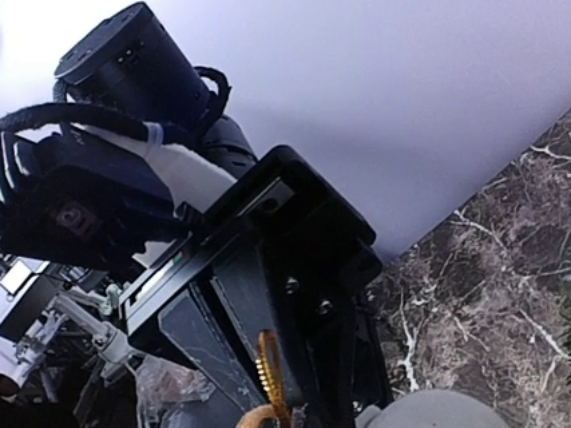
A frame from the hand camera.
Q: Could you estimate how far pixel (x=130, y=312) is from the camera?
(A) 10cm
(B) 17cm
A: (B)
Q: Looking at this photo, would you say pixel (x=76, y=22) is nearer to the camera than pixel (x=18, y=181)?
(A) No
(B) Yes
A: (A)
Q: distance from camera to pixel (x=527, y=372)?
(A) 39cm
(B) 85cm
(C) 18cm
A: (A)
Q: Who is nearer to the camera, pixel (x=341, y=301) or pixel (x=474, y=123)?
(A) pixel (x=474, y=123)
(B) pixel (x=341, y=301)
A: (B)
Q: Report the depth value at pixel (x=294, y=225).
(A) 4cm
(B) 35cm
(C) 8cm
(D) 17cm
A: (D)
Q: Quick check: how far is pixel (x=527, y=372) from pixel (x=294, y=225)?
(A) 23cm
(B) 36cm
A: (B)
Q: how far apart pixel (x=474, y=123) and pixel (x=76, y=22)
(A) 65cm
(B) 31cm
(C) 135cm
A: (A)
